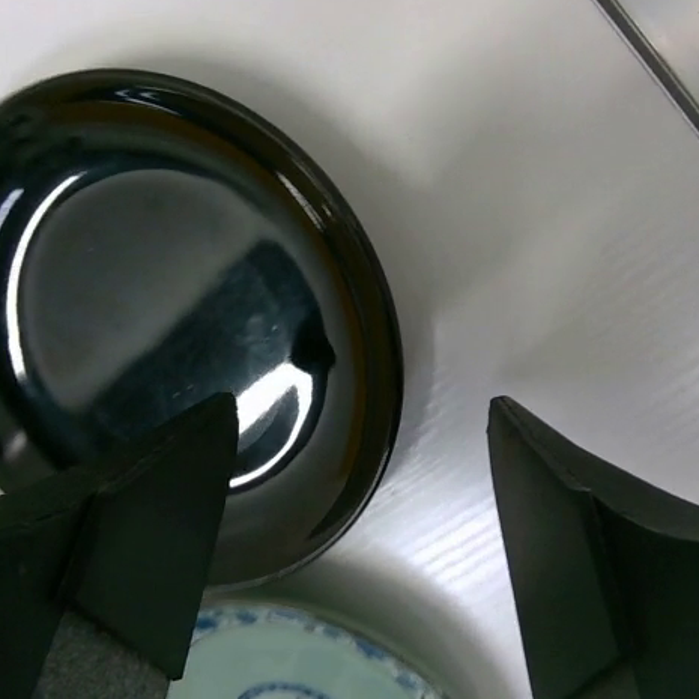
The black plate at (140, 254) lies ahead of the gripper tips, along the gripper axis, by 0.045 m.
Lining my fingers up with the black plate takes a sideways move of 0.065 m left.
